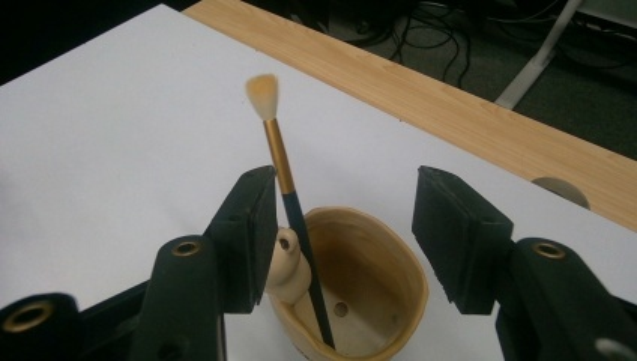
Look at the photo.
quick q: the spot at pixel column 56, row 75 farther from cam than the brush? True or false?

true

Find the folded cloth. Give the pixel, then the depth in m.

no folded cloth visible

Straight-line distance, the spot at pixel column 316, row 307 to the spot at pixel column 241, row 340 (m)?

0.077m

